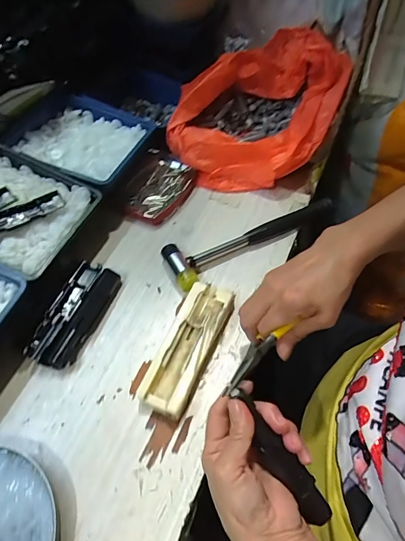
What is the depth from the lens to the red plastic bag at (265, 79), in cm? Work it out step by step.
Edges: (198, 185), (353, 62)
Physical size across the line of sight ≈ 29.5 cm
Size in pixels = √((353 - 198)² + (185 - 62)²) = 198 px
Focal length ≈ 390 px
Depth = focal length · physical size / size in pixels = 390 · 29.5 / 198 = 58.1 cm
